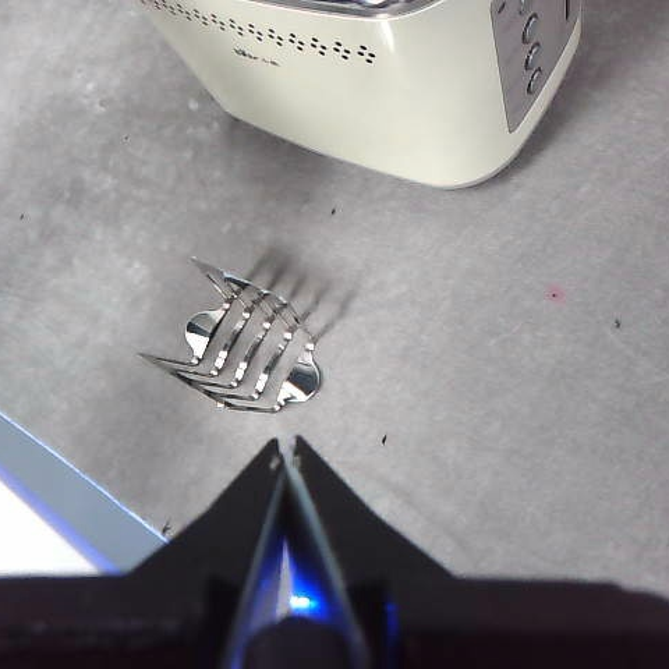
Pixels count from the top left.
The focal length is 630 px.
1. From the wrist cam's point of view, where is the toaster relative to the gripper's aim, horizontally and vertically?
68 millimeters to the right, then 71 millimeters up
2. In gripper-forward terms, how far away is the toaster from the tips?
about 221 millimeters
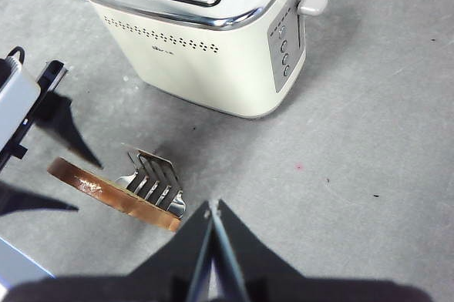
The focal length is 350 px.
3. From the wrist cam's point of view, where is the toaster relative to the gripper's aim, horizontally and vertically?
4 millimeters to the left, then 50 millimeters up
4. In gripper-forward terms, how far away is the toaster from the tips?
about 250 millimeters
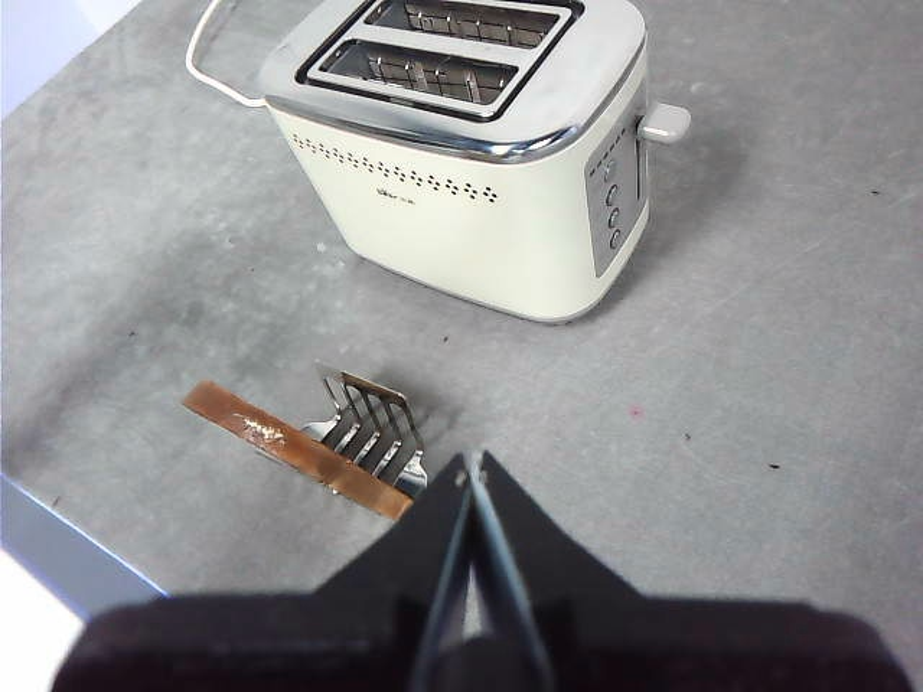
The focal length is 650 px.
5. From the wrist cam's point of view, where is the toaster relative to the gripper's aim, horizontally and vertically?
2 millimeters to the left, then 48 millimeters up
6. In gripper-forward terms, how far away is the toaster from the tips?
about 271 millimeters
